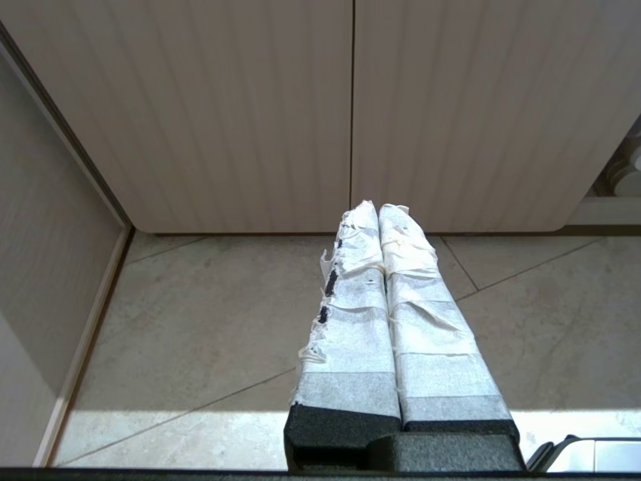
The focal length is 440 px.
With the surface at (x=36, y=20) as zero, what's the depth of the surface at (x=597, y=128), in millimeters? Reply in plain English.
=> It's 95 mm deeper.
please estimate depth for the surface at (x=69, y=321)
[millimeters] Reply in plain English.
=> Around 755 mm.
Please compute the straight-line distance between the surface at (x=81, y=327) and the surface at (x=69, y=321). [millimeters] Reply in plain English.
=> 37 mm or so.
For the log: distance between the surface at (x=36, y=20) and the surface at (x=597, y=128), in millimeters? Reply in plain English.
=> Looks like 773 mm.
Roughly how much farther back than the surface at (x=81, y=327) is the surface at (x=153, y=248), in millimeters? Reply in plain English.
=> I'd say 139 mm.
